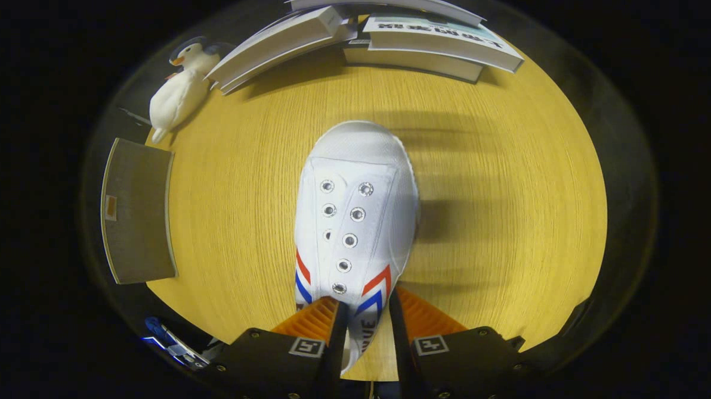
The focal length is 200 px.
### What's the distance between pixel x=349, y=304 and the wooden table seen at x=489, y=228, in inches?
5.0 in.

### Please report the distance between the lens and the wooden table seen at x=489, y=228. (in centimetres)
13.1 cm.

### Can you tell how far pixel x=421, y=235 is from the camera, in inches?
5.7 in.

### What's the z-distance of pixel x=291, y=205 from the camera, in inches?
6.8 in.

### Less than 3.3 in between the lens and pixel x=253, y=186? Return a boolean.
False

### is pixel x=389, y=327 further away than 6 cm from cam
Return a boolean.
True

